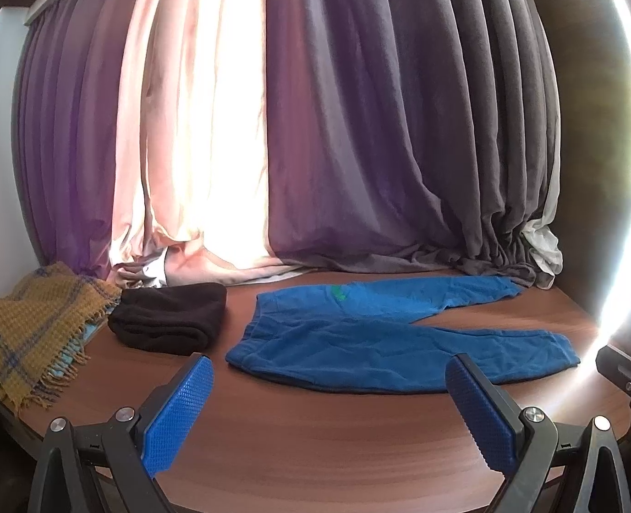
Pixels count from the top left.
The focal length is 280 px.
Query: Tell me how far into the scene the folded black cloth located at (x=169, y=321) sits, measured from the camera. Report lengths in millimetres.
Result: Roughly 471 mm.
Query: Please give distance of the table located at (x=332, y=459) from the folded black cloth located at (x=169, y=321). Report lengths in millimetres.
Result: They're about 377 mm apart.
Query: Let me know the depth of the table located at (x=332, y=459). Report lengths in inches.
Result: About 10.6 in.
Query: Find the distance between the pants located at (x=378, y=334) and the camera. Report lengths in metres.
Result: Roughly 0.460 m.
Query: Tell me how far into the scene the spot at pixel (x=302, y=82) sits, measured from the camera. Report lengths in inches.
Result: It's about 20.7 in away.
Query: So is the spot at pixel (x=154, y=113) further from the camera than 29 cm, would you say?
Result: yes
